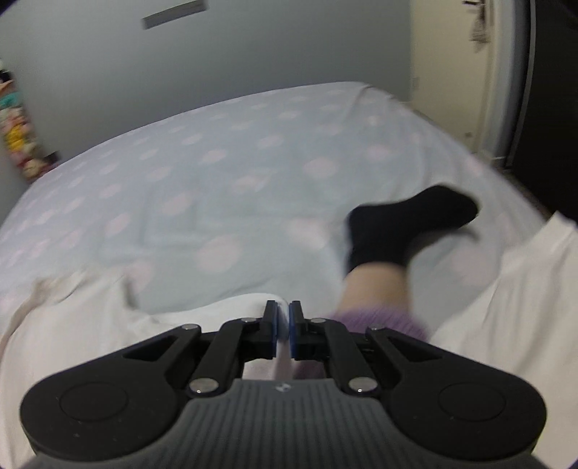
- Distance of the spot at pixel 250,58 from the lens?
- 5 ft
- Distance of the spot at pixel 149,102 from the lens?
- 5 ft
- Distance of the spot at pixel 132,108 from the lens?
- 5 ft
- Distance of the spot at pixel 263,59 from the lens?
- 5 ft
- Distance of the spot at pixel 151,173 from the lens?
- 2 ft
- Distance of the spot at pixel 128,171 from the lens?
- 2 ft
